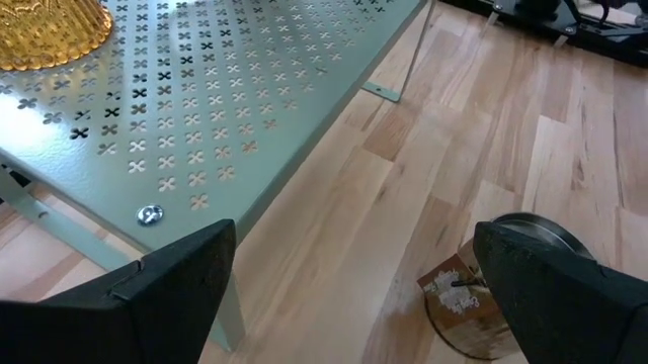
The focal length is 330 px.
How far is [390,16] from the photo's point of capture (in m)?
0.213

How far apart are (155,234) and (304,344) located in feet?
0.534

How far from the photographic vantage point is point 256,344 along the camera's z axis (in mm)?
232

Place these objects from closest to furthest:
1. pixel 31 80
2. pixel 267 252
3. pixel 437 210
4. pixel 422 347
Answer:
1. pixel 31 80
2. pixel 422 347
3. pixel 267 252
4. pixel 437 210

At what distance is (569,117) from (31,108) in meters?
0.516

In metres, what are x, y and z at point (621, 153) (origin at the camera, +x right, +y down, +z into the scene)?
(0.348, -0.038, 0.382)

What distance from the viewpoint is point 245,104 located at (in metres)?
0.154

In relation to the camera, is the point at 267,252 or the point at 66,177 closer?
the point at 66,177

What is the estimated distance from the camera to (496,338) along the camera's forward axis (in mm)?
199

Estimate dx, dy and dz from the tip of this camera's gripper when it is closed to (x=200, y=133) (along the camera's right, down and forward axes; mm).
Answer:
(-64, -41, 32)

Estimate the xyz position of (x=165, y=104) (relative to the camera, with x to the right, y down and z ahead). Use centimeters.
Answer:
(-7.4, -3.7, 15.0)

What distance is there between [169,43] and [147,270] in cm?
15.0

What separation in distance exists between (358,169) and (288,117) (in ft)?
0.615

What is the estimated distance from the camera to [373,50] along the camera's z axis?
0.189 meters

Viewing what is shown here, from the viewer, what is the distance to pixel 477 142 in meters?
0.370

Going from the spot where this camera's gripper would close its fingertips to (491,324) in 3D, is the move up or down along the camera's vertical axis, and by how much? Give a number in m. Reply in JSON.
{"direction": "down", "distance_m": 0.062}

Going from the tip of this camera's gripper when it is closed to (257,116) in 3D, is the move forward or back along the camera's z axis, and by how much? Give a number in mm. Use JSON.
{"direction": "forward", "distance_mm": 41}

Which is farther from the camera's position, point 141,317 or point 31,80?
point 31,80

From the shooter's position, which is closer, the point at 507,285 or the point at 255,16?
the point at 507,285

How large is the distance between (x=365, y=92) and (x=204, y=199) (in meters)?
0.315

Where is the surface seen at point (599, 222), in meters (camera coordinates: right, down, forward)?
(0.272, 0.038, 0.322)

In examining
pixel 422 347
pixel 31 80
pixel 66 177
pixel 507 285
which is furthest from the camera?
pixel 422 347

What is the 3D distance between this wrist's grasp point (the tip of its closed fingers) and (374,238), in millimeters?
185

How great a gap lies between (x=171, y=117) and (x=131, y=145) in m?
0.021

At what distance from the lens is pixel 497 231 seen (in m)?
0.095

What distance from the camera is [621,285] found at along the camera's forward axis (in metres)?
0.064

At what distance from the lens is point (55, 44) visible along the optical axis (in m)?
0.156
